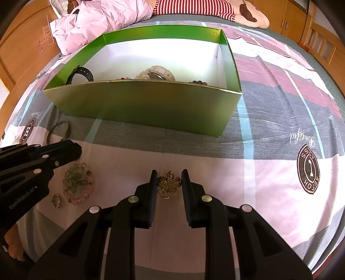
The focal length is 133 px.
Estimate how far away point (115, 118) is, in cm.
16.5
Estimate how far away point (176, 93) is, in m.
0.106
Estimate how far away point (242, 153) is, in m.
0.141
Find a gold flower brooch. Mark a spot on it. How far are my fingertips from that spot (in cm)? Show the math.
Where the fingertips would meet: pixel (171, 177), depth: about 12.9 cm
Gold flower brooch: pixel (168, 183), depth: about 12.1 cm
Ahead = object depth - fingertip depth = 12.1 - 12.9 = -0.8 cm
Right of the fingertips: about -0.2 cm
Down from the fingertips: about 0.5 cm
Straight-line distance = sqrt(ahead^2 + right^2 + down^2) = sqrt((-0.8)^2 + (-0.2)^2 + 0.5^2) = 1.0 cm
